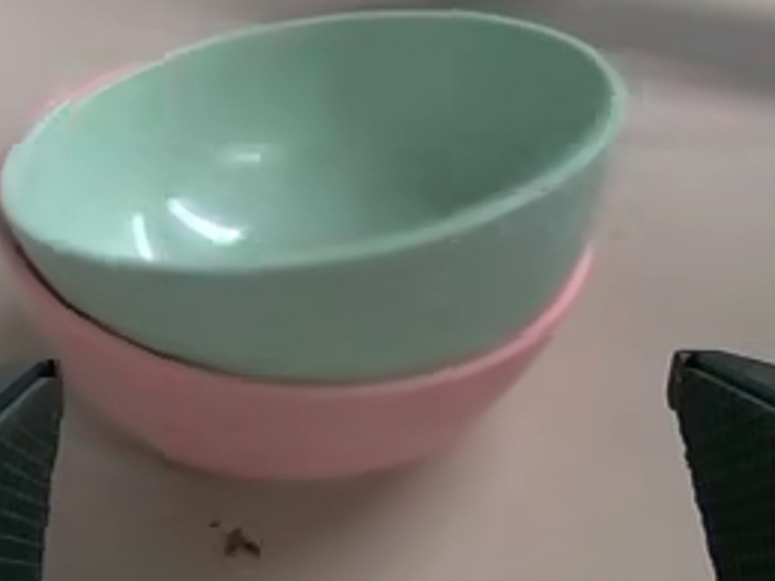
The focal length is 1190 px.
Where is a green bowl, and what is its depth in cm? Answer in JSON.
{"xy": [324, 199], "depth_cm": 31.1}
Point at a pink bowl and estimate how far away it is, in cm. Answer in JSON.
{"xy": [222, 423], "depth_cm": 23.1}
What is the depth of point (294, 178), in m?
0.313
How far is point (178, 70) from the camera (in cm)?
30.5
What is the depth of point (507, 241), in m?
0.215
